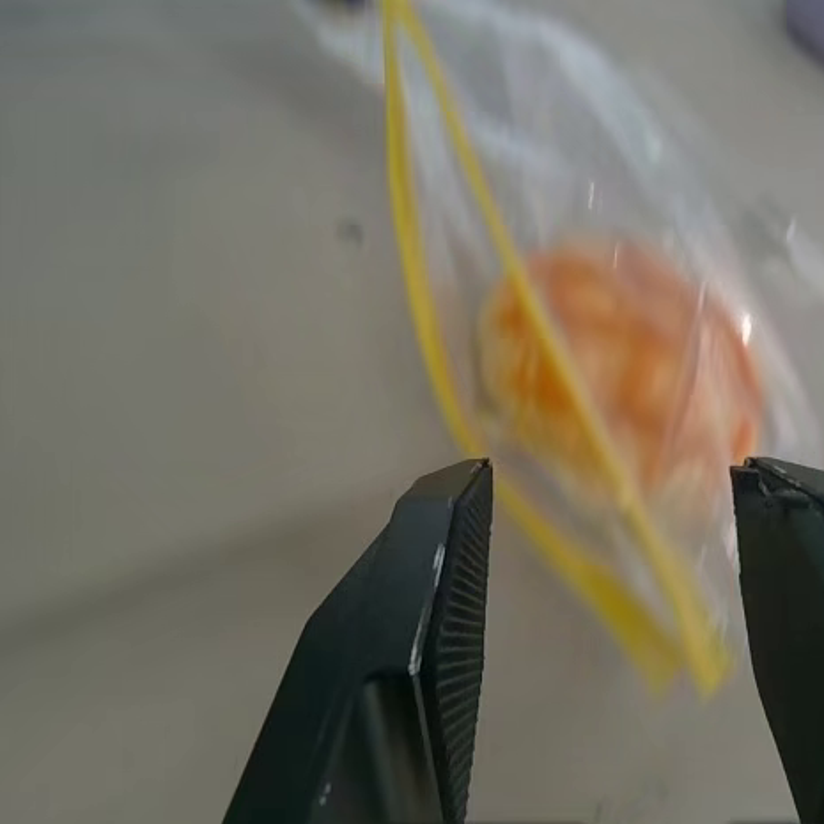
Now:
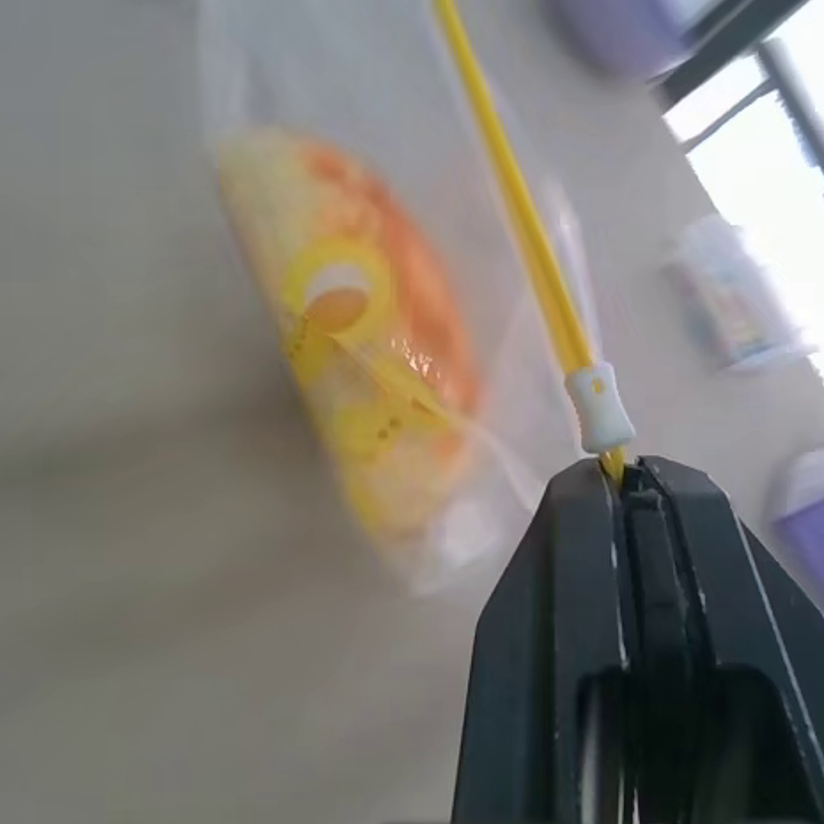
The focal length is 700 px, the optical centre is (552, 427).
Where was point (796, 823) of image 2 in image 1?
on the gripper
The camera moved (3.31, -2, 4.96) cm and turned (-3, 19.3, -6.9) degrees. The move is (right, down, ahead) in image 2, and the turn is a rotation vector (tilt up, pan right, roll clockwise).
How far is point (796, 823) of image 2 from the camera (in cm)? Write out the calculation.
Same point in image 1: it moves with the camera, so can't triangulate
Depth ≈ 5.5 cm
